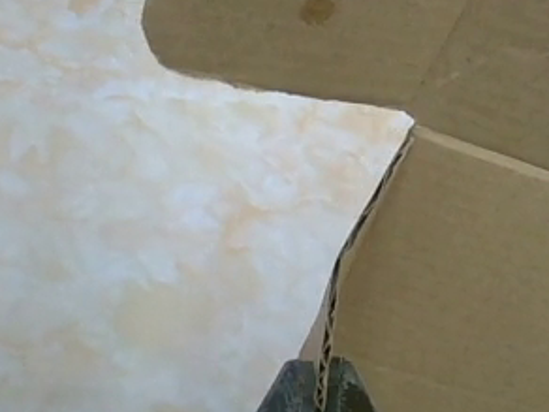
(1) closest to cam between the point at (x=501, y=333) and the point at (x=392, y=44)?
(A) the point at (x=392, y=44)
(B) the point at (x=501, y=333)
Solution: (A) the point at (x=392, y=44)
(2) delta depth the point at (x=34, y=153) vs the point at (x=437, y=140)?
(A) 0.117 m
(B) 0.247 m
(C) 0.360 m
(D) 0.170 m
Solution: (B) 0.247 m
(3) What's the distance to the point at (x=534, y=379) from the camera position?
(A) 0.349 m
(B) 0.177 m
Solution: (B) 0.177 m
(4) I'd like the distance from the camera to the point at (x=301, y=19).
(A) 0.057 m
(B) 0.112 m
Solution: (B) 0.112 m
